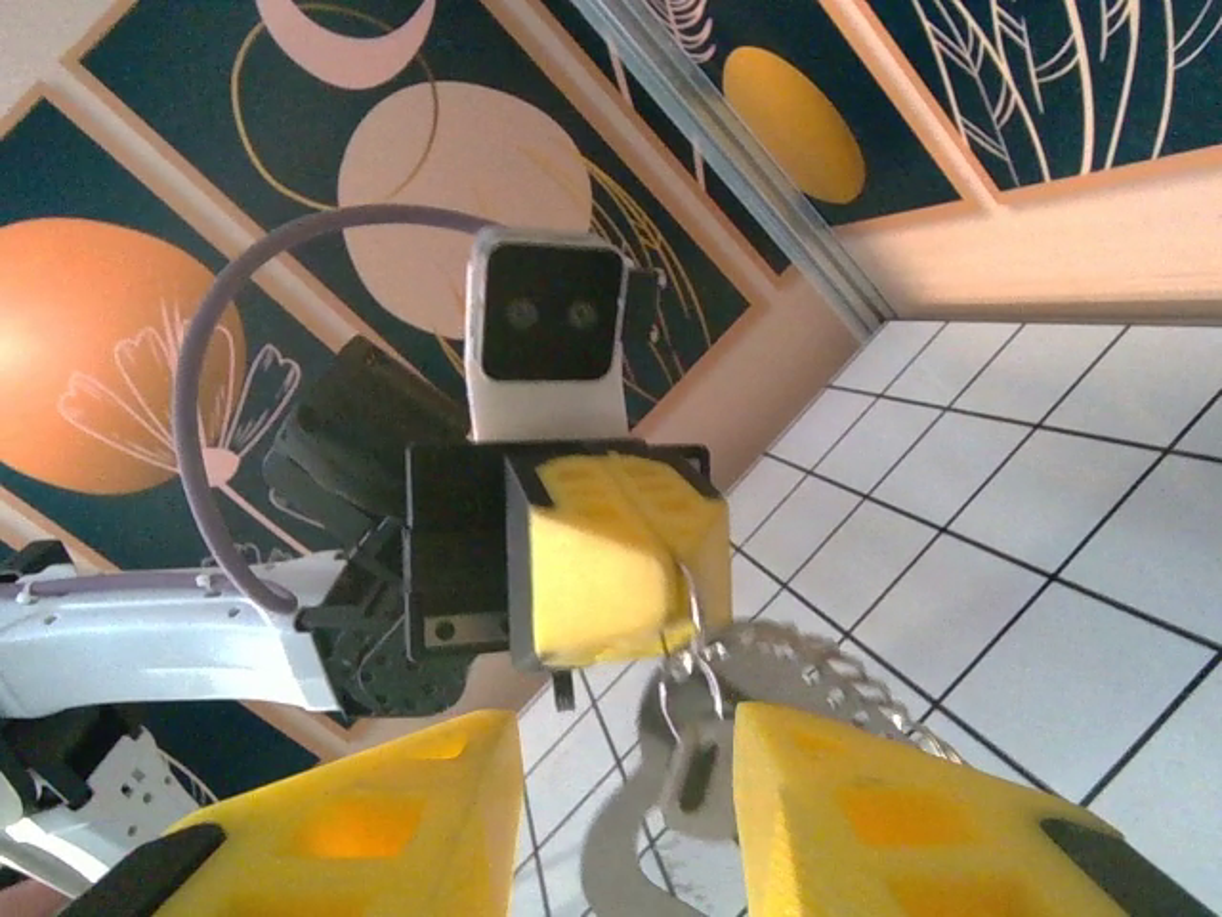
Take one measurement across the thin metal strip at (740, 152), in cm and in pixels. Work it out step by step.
Real size ≈ 5.1 cm
Opposite edges: (717, 172), (756, 139)
Size in pixels = √((756 − 717)² + (172 − 139)²) = 51 px
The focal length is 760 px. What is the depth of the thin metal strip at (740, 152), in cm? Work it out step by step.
Depth = focal length × real size ÷ size in pixels = 760 × 5.1 ÷ 51 = 76.0 cm
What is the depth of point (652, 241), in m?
0.811
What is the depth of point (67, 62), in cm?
66.5
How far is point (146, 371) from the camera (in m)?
0.729
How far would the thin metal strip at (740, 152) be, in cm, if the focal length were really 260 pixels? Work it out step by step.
Depth = focal length × real size ÷ size in pixels = 260 × 5.1 ÷ 51 = 26.0 cm
